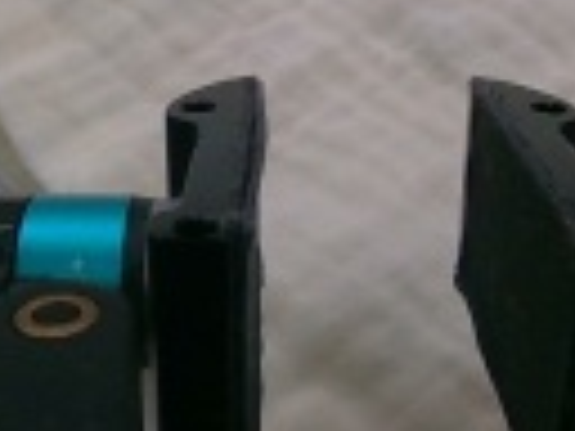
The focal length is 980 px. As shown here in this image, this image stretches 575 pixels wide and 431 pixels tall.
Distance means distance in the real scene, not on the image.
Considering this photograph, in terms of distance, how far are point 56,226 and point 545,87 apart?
10.7cm

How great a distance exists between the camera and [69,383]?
63 millimetres

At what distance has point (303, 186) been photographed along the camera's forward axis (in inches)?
6.01

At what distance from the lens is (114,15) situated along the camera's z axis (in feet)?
0.532

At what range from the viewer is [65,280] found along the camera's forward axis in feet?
0.243

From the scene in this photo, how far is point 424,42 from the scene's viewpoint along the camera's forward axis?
0.170m

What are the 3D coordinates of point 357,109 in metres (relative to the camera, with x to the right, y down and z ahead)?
(0.011, -0.018, 0.161)

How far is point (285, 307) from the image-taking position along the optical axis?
5.57 inches

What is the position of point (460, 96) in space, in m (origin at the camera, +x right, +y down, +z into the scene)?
(0.029, -0.020, 0.164)

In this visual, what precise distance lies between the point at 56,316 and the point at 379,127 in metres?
0.096

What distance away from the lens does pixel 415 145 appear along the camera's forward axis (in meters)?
0.158

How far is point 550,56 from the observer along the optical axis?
0.169 metres

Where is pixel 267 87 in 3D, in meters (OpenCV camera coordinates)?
(-0.003, -0.022, 0.163)

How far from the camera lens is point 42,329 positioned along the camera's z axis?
0.068 metres

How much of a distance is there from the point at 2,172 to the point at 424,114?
68mm
